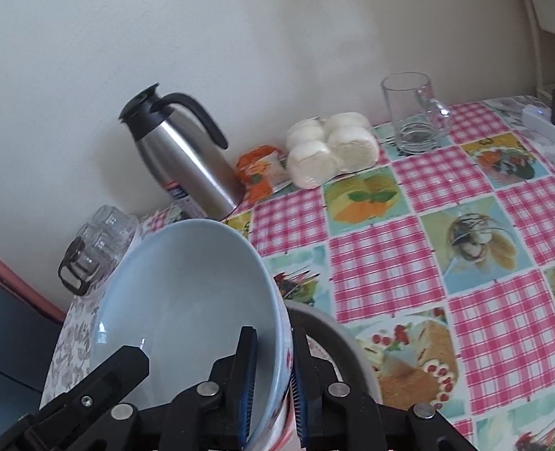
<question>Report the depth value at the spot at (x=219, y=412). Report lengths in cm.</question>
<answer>6.3cm</answer>
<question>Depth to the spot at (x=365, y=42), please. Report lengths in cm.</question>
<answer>42.6cm</answer>
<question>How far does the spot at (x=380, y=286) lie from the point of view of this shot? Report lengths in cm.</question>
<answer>29.0cm</answer>
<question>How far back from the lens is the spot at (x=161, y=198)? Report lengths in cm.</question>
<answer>70.3cm</answer>
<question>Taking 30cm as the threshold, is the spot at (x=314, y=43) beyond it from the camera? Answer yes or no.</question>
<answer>yes</answer>
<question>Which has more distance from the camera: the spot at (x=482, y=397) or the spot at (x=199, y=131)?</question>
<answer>the spot at (x=199, y=131)</answer>
